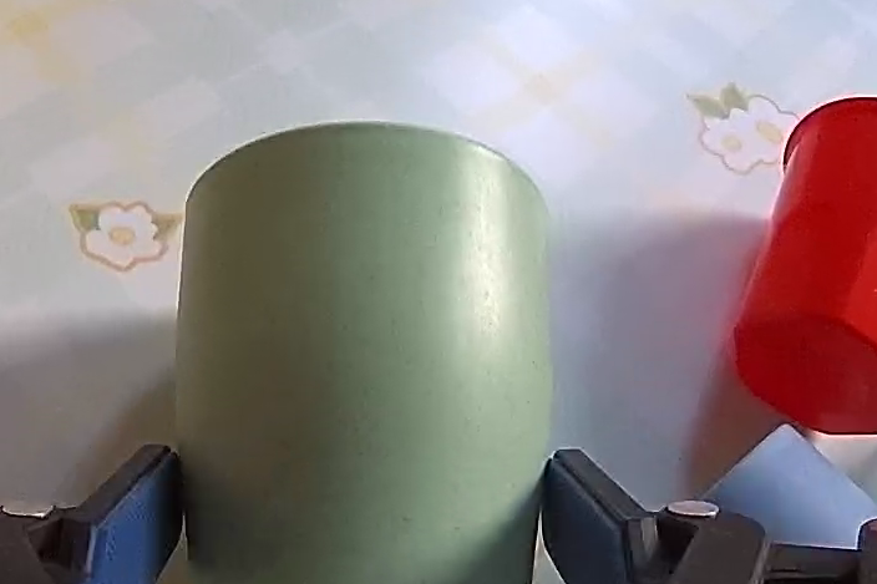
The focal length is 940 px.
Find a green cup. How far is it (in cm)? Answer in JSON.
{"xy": [364, 402], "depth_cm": 12.6}
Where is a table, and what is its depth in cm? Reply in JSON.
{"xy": [127, 4], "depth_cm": 26.1}
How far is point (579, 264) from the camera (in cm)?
23.4
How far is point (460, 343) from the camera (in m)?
0.13
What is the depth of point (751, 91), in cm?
28.7
